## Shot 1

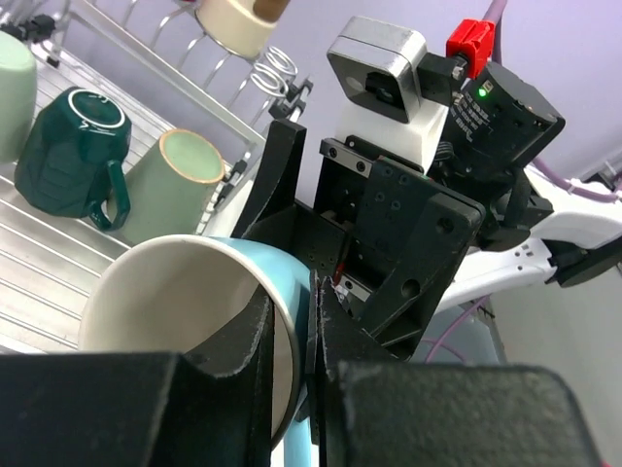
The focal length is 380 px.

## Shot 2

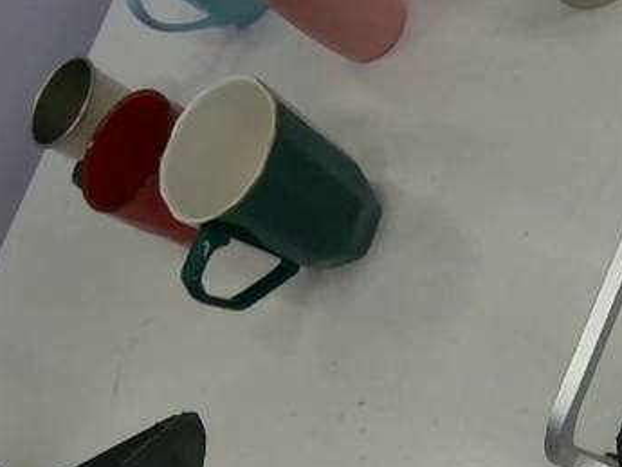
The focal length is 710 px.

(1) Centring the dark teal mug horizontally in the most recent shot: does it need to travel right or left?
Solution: Right
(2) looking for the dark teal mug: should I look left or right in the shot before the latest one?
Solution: Left
